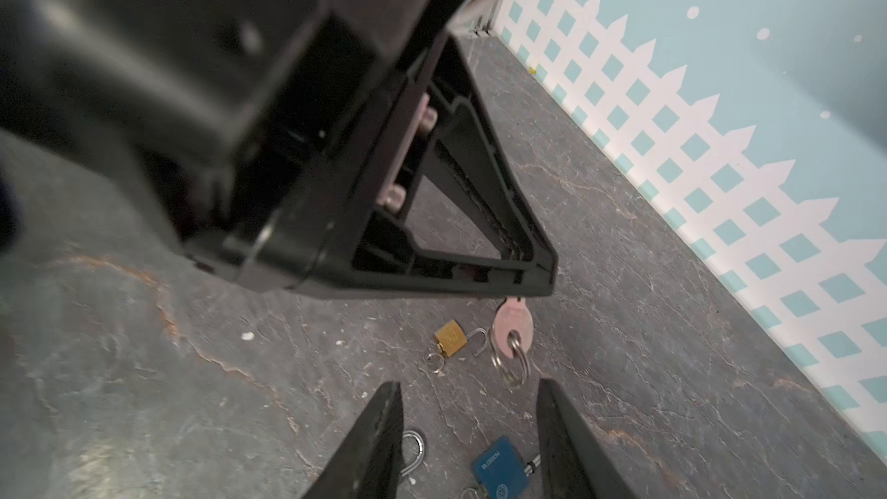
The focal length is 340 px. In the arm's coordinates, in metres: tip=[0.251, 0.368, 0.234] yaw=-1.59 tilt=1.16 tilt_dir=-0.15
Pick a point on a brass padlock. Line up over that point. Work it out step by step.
Brass padlock: at (450, 336)
Going straight down, the gripper lands at: (379, 465)
Gap right in the image ≈ 0.050 m
Gap up in the image ≈ 0.096 m
Image right, in the arm's axes = (cos(yaw), sin(yaw)) = (cos(-1.59), sin(-1.59)) = (-0.019, -1.000)
Image up, in the arm's axes = (-sin(yaw), cos(yaw)) = (1.000, -0.019)
Move = gap right × image right + gap up × image up = 0.050 × (-0.019, -1.000) + 0.096 × (1.000, -0.019) = (0.095, -0.052) m
Target = tip + move = (0.251, 0.368) + (0.095, -0.052) = (0.346, 0.316) m
Distance to move = √(0.095² + (-0.052)²) = 0.108 m
Lined up already (within 0.02 m)? 0.108 ≥ 0.02, so no
